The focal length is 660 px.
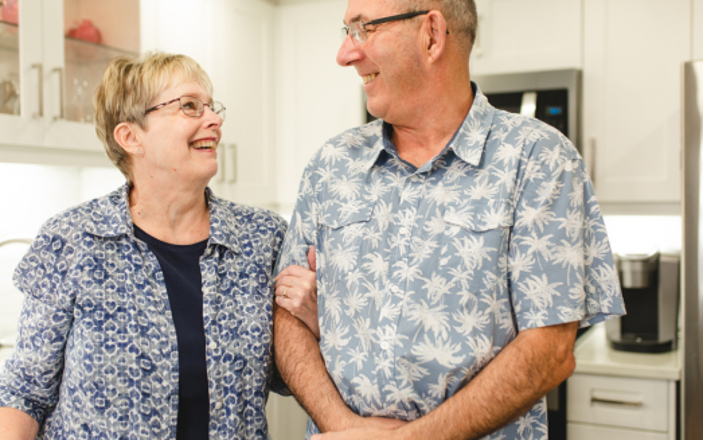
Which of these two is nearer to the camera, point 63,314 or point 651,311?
point 63,314

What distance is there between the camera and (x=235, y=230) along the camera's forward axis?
51.6 inches

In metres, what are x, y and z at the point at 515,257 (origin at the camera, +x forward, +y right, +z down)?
(1.09, 0.27, 0.06)

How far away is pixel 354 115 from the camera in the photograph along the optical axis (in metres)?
2.86

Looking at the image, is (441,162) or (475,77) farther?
(475,77)

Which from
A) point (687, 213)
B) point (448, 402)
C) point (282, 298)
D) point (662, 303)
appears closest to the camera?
point (448, 402)

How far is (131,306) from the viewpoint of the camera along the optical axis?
1183mm

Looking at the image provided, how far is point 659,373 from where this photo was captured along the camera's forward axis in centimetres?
213

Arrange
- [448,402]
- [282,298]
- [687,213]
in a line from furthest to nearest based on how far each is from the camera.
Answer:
[687,213]
[282,298]
[448,402]

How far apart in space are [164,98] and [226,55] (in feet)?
4.78

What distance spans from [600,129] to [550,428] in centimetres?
108

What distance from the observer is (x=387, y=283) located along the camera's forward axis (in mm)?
1139

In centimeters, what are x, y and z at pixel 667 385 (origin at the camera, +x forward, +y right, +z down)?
(214, 101, 53)

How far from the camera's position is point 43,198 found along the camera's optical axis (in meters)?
2.28

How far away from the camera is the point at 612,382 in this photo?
7.26 ft

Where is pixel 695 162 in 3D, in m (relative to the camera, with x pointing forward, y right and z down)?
(2.00, 1.02, -0.17)

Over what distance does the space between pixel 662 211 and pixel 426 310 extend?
65.1 inches

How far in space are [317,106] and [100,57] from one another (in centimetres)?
109

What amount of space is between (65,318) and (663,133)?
2.09 m

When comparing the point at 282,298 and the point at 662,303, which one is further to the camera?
the point at 662,303

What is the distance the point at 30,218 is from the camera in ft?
7.29

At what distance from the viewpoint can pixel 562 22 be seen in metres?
2.49

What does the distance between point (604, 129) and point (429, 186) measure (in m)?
1.53
